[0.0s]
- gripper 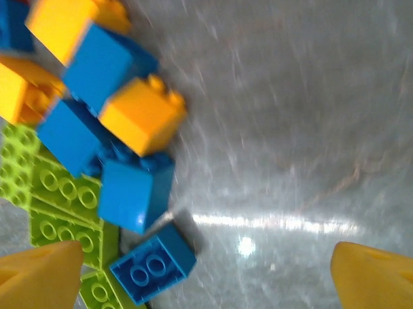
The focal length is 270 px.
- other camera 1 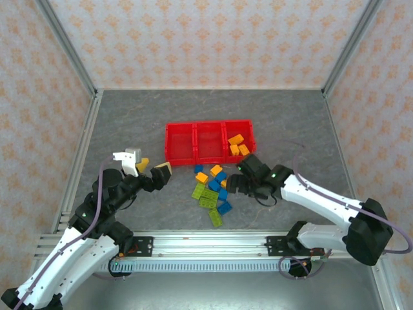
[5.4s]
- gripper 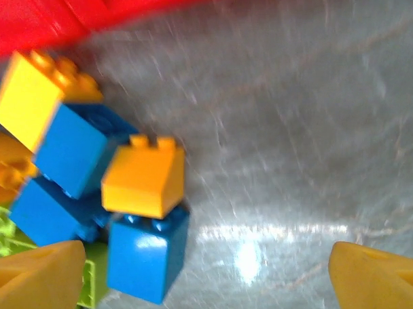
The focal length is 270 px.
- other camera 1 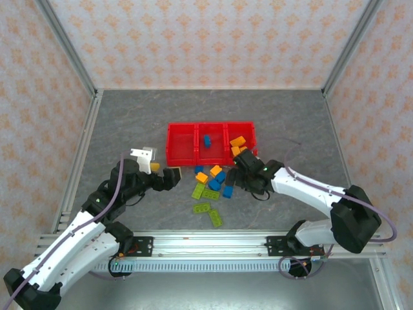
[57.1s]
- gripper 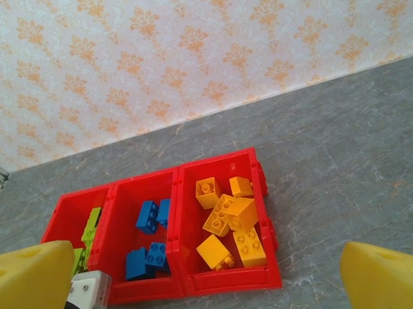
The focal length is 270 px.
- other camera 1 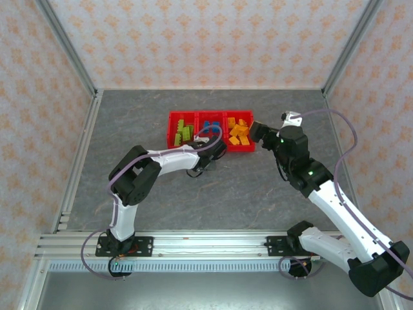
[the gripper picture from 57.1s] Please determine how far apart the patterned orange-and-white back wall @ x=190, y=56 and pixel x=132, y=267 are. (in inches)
15.8
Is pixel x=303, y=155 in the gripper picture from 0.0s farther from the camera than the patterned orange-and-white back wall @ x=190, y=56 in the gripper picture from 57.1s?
no
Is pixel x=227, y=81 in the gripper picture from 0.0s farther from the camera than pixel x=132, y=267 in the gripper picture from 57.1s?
no
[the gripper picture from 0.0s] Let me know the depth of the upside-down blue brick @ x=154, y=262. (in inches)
6.8
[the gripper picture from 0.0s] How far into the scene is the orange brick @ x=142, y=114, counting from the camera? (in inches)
5.7
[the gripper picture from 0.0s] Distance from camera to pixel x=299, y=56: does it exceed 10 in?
no
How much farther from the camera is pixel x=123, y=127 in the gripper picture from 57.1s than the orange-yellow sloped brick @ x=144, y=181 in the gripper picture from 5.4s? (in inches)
21.6
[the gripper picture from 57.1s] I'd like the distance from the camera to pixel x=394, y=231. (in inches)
12.7
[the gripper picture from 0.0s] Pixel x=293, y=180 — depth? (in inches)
6.1
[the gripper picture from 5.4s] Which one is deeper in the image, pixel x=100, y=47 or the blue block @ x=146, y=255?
pixel x=100, y=47
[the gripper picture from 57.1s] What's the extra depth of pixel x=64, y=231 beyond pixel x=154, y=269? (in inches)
2.9
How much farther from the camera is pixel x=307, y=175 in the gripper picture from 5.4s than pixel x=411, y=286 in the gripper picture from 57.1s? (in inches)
2.8
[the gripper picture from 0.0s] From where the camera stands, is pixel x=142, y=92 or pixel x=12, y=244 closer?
pixel x=142, y=92
